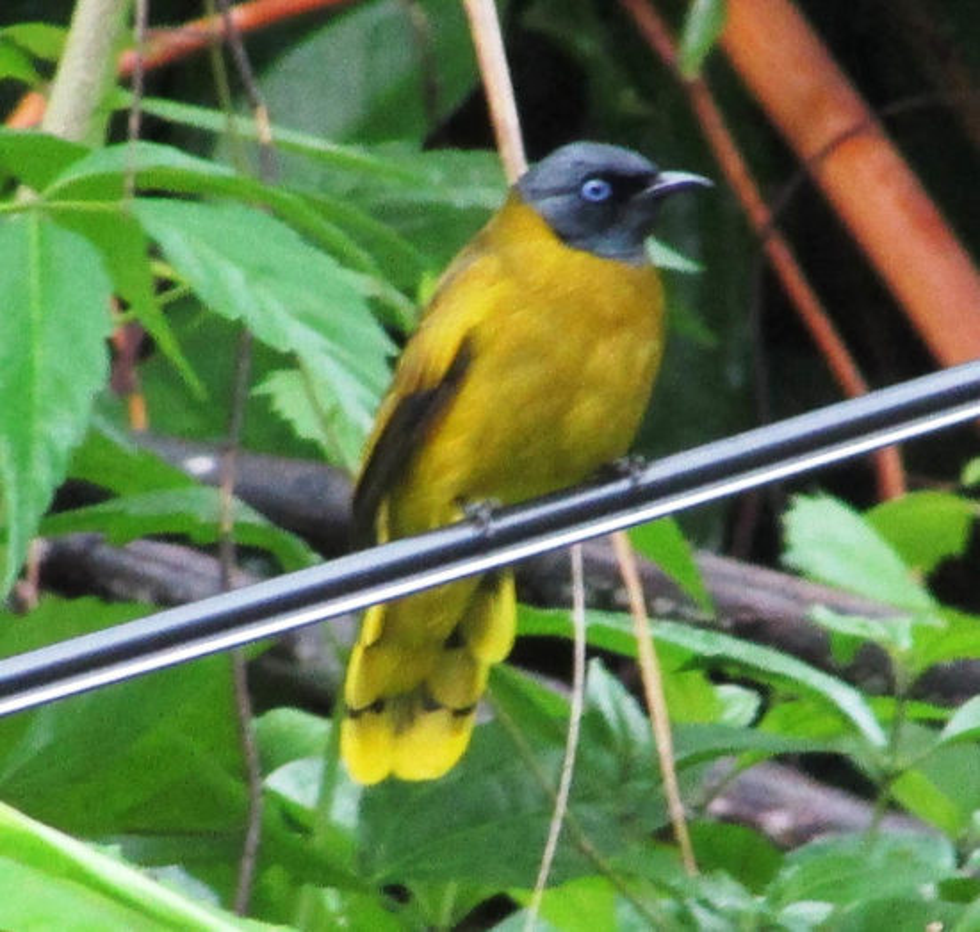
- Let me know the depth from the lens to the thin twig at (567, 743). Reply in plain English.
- The z-distance from the camera to the thin twig at (567, 743) is 745 mm.
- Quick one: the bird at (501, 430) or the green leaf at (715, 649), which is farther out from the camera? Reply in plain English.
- From the camera's viewpoint, the farther of the green leaf at (715, 649) and the bird at (501, 430) is the bird.
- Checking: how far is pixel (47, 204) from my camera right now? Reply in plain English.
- The camera is separated from pixel (47, 204) by 714 mm.
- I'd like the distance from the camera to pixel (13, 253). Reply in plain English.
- Along the camera's viewing axis, pixel (13, 253) is 693 mm out.
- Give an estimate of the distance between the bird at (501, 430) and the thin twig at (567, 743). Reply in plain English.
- Measured in 3D, the distance from the bird at (501, 430) to the thin twig at (567, 743) is 144 mm.
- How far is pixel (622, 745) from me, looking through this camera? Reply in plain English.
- Looking through the camera, pixel (622, 745) is about 766 mm away.
